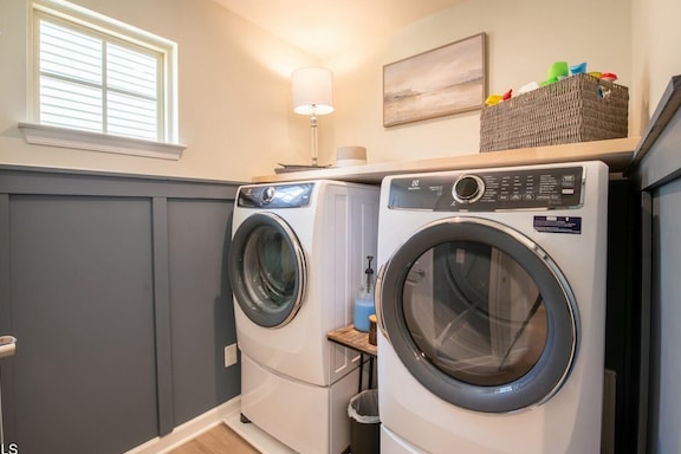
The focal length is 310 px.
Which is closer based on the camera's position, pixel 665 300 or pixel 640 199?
pixel 665 300

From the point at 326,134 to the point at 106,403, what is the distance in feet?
6.29

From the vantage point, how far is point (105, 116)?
1444 mm

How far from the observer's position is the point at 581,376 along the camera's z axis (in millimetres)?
694

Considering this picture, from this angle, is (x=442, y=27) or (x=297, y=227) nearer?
(x=297, y=227)

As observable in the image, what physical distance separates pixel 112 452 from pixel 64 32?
1.77 metres

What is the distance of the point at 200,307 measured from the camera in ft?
5.47

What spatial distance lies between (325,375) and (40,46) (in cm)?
171

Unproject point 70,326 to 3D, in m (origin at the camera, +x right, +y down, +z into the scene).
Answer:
(-1.07, 0.40, 1.32)

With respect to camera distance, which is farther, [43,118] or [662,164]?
[43,118]

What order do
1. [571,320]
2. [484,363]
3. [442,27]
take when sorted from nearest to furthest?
[571,320] < [484,363] < [442,27]

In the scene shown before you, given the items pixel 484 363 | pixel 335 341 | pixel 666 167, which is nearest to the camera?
pixel 666 167

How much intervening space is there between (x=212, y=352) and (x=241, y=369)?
0.18m

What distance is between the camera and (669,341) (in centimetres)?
48

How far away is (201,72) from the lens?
65.4 inches

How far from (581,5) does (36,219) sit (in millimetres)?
2419

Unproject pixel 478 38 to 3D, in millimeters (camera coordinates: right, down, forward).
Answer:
(724, -986, 1581)

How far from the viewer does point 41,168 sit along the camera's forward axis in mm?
1207

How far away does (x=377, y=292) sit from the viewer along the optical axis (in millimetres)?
994

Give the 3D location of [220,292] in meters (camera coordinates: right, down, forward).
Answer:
(-0.64, 0.35, 1.74)

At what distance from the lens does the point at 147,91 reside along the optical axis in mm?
1570

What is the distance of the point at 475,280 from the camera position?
2.85 ft

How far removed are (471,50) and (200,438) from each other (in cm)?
243
